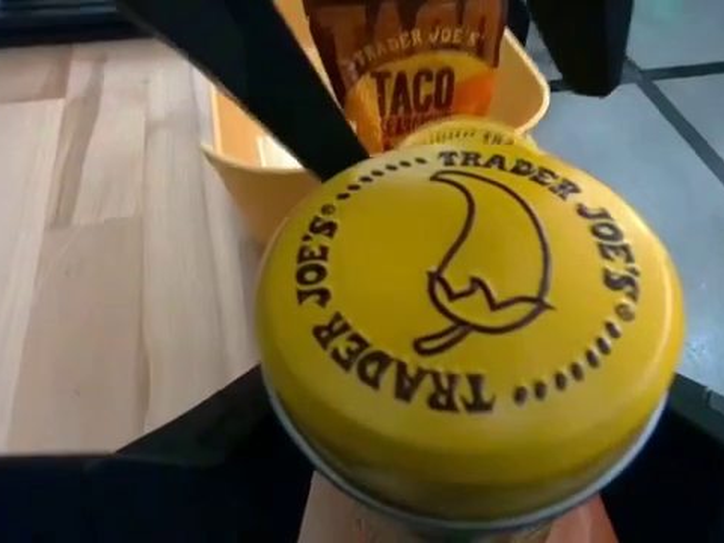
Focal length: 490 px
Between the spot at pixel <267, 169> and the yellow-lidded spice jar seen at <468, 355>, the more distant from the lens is the spot at pixel <267, 169>.
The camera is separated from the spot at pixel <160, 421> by 0.204 metres.
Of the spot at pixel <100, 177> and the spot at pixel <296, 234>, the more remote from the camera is the spot at pixel <100, 177>.
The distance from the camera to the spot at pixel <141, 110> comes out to 0.315 metres.
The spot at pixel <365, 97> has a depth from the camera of 0.199 metres.
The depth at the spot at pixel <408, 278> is 0.060 metres.
